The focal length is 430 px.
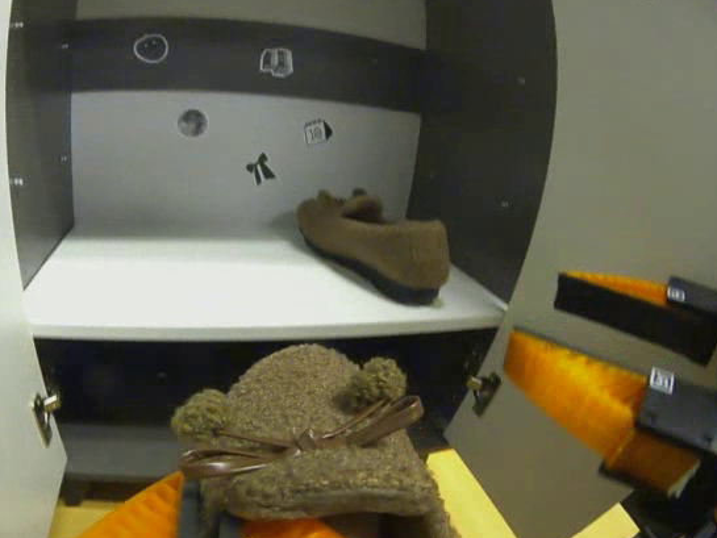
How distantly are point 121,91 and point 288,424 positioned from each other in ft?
1.68

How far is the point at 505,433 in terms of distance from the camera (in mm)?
419

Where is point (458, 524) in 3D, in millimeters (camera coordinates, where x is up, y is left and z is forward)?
(-402, -186, 499)

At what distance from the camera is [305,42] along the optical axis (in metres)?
0.50

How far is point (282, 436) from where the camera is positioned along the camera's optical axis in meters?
0.13

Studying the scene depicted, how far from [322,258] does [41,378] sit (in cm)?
34.4

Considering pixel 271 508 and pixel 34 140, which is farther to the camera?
pixel 34 140

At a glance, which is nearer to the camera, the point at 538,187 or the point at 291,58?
the point at 538,187

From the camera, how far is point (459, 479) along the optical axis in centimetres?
58.5

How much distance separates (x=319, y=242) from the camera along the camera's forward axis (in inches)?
19.45

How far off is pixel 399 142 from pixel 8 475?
2.142ft

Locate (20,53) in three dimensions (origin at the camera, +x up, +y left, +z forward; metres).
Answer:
(0.217, 0.257, 0.222)

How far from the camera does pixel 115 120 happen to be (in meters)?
0.44

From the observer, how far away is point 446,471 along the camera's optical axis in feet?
1.96

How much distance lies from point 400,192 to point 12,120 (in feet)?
1.76

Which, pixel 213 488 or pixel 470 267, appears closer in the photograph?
pixel 213 488

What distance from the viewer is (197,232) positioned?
521 millimetres

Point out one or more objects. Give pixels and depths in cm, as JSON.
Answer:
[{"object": "thin brown bow", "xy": [308, 434], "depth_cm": 12.5}]
